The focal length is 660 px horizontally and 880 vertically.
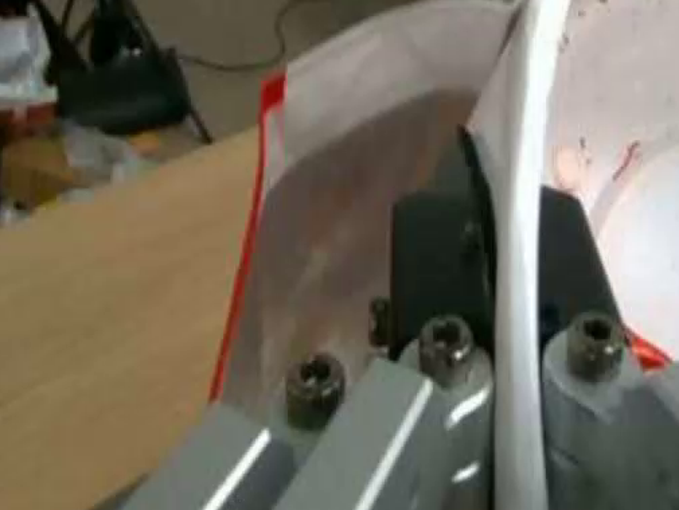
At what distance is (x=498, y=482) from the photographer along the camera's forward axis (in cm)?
10.1

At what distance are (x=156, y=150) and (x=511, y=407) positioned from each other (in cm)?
198.5

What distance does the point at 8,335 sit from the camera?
52.9 cm

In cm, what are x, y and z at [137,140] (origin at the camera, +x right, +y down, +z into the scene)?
(-59.2, -26.0, 201.1)

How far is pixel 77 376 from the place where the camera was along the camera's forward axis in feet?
1.663

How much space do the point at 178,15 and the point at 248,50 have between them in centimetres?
33.4

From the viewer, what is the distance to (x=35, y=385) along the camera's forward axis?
1.649ft

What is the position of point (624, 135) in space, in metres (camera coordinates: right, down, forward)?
(0.091, -0.028, 0.198)

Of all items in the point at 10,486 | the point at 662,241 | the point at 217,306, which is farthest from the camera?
the point at 217,306

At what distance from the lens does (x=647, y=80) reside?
0.646 feet

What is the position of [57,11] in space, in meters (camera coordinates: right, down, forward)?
(-1.044, -0.686, 2.512)

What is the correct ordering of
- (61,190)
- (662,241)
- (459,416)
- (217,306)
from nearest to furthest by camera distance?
1. (459,416)
2. (662,241)
3. (217,306)
4. (61,190)

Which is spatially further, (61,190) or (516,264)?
(61,190)

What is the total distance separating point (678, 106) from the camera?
19.8 cm

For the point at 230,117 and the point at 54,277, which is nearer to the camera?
the point at 54,277

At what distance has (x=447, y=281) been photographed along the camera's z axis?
4.46 inches

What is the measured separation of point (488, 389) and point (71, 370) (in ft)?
1.530

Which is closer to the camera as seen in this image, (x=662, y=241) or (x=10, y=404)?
(x=662, y=241)

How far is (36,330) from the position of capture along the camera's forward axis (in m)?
0.532

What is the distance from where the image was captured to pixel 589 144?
19.6 centimetres

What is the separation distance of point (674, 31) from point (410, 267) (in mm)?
136

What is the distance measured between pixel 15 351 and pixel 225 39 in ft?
6.699

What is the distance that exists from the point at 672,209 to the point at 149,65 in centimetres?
206.5
